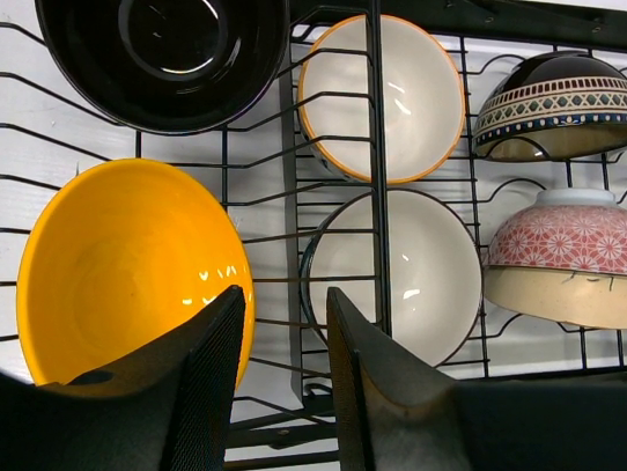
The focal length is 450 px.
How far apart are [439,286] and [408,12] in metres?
0.198

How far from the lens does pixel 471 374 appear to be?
0.367 m

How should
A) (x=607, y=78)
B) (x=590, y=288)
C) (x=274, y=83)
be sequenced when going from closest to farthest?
1. (x=590, y=288)
2. (x=607, y=78)
3. (x=274, y=83)

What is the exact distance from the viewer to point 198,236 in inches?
9.40

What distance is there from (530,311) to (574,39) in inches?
9.91

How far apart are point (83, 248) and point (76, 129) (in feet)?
0.552

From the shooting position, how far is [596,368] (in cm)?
39.2

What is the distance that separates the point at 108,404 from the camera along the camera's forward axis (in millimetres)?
48

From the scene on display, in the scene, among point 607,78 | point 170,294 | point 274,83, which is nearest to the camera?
point 170,294

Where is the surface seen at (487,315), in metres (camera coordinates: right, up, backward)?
(0.142, -0.065, -0.371)

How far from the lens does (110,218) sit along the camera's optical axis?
20.4 cm

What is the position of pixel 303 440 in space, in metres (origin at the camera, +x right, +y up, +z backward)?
(-0.005, -0.099, -0.216)

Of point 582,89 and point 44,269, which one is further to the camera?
point 582,89

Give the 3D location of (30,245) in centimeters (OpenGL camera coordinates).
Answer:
(-9.7, -0.4, -15.1)

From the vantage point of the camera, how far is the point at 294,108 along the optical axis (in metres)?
0.280

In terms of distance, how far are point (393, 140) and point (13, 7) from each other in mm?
291

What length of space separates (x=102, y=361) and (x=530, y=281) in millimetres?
249

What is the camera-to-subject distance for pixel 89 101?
0.207 m

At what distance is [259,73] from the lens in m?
0.230

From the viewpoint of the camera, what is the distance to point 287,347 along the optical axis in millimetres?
341

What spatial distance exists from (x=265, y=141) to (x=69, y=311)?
206 mm

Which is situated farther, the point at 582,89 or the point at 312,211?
the point at 312,211

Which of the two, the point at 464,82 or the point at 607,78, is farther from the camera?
the point at 464,82
